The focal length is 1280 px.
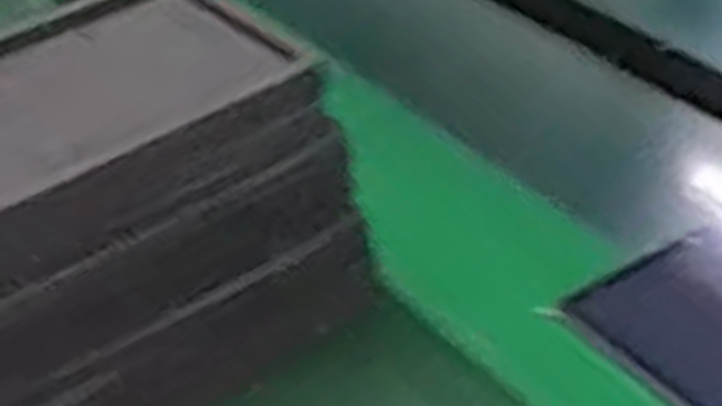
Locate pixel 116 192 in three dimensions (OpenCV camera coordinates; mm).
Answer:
(-116, -6, 624)

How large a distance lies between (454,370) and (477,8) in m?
0.56

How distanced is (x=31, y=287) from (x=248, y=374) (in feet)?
0.45

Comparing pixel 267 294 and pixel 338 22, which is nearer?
pixel 267 294

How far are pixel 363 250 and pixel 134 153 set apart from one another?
152 mm

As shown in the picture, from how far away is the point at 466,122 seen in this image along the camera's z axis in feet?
3.73

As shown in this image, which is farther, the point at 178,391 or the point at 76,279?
the point at 178,391

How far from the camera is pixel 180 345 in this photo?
0.68 m

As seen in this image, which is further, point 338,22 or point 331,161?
point 338,22

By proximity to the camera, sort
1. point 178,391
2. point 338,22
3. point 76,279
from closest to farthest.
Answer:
point 76,279, point 178,391, point 338,22

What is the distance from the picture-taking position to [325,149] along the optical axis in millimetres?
687

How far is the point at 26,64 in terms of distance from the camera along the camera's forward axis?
2.402 feet

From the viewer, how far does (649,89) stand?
41.65 inches

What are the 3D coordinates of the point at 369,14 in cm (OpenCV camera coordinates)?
(0.8, -18.2, 123.1)

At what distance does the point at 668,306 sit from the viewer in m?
0.73

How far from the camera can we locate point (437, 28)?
1178 mm

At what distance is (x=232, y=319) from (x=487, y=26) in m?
0.55

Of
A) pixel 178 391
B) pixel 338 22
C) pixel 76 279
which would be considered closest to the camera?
pixel 76 279

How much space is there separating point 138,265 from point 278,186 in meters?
0.08

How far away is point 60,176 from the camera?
2.006 feet

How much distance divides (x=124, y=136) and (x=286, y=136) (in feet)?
0.28

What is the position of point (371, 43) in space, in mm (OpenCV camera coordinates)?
(10, -150, 1198)

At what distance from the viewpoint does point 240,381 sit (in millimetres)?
705
